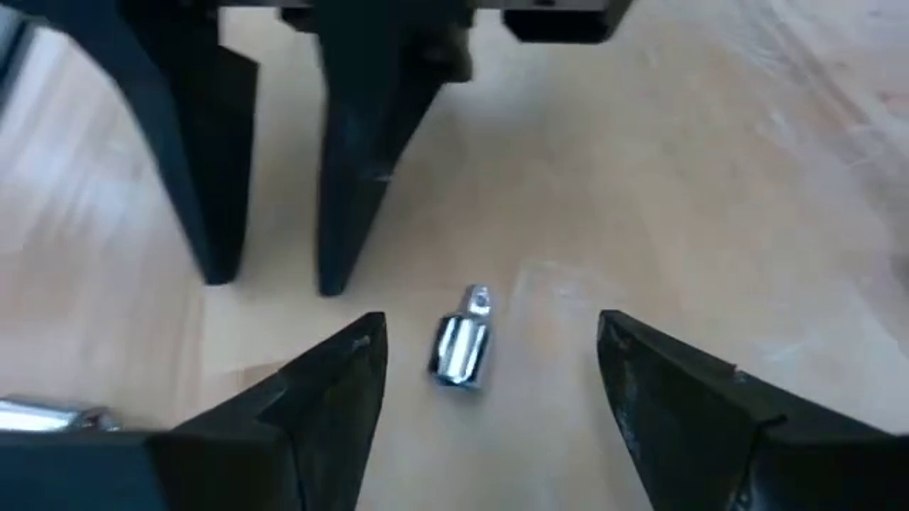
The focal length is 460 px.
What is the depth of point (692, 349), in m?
0.084
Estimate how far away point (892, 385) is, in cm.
10.7
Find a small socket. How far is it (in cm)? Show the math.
Pixel: (462, 349)
Opposite edges: (453, 385), (474, 286)
Size in pixels = √((474 − 453)² + (385 − 286)²) = 101 px
Real size ≈ 2.9 cm
Depth = focal length × real size / size in pixels = 460 × 2.9 / 101 = 13.2 cm
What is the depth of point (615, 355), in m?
0.100
